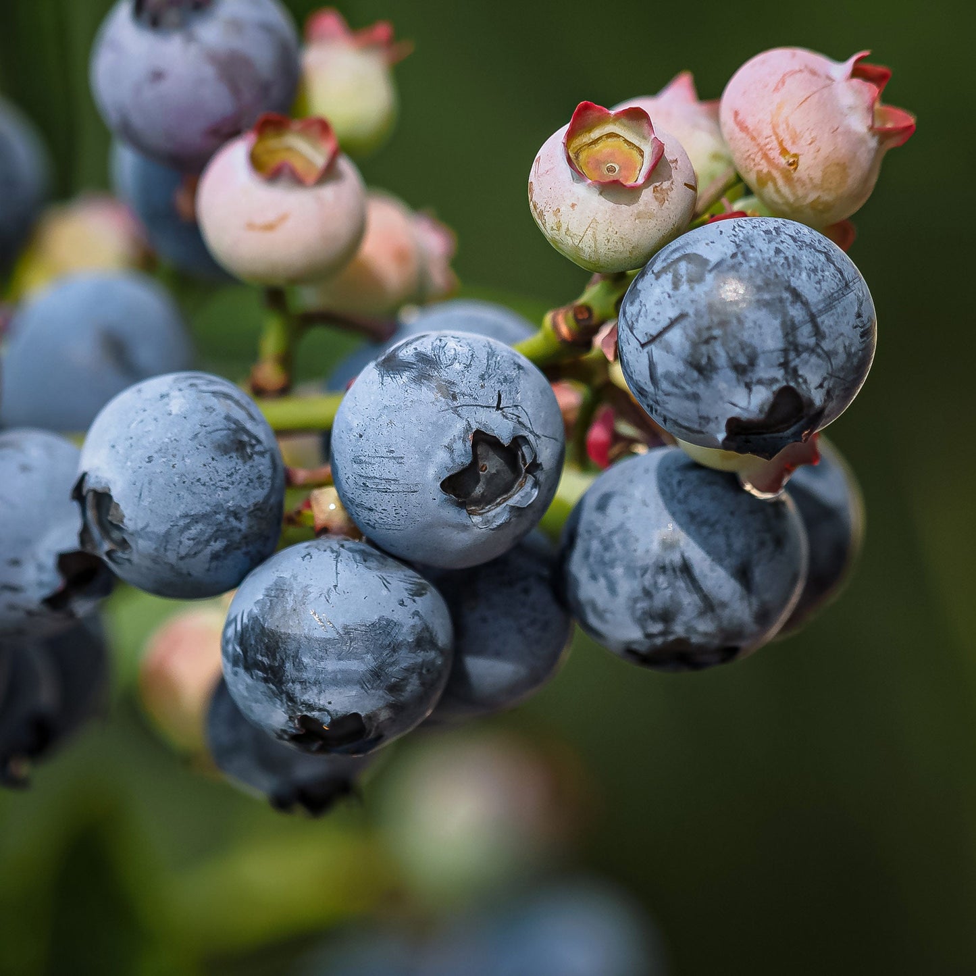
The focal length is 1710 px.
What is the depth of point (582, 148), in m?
0.11
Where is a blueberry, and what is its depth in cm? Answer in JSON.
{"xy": [748, 335], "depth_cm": 10.5}
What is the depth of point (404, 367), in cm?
11.2
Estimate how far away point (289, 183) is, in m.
0.13
